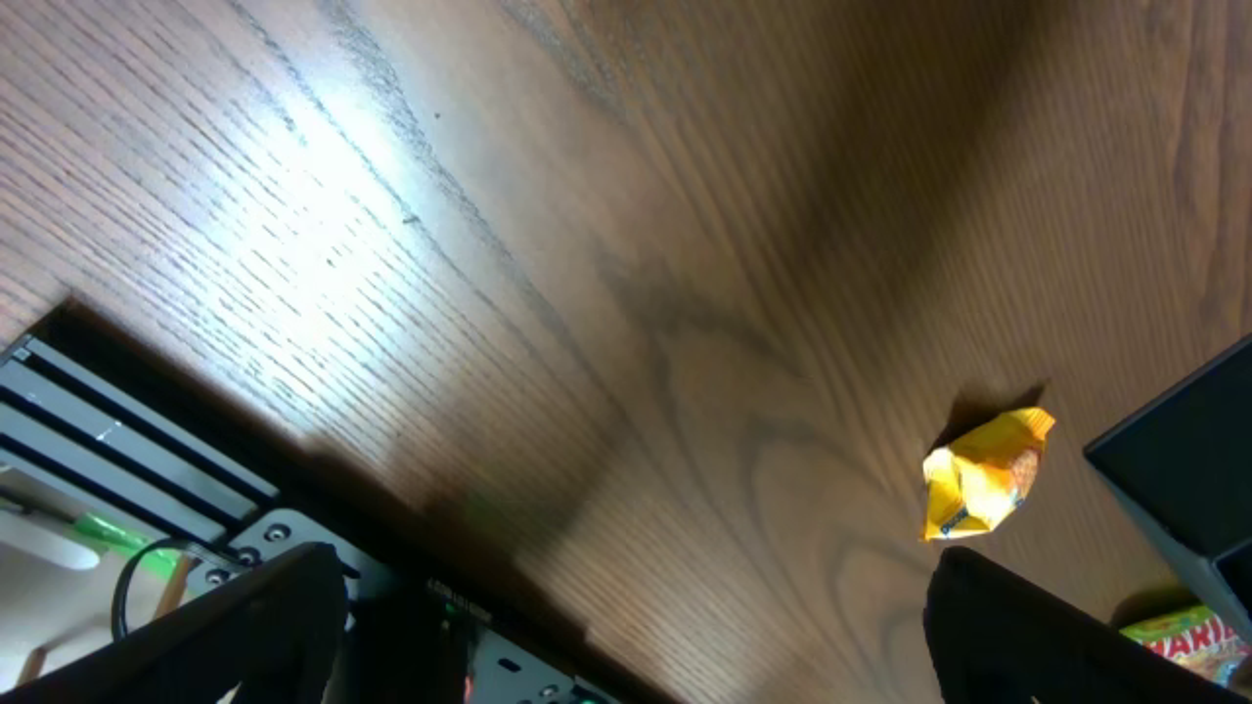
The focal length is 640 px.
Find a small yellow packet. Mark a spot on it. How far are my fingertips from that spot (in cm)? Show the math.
Where the fingertips would meet: pixel (623, 578), depth ≈ 9.5 cm
Small yellow packet: pixel (981, 470), depth ≈ 32.5 cm
Ahead = object depth − fingertip depth = 32.5 − 9.5 = 23.0 cm
Right of the fingertips ≈ 18.2 cm
Down from the fingertips ≈ 2.6 cm
Distance = √(ahead² + right² + down²) = √(23.0² + 18.2² + 2.6²) = 29.4 cm
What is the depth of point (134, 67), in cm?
19.5
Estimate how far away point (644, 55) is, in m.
0.218
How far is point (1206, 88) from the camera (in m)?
0.261
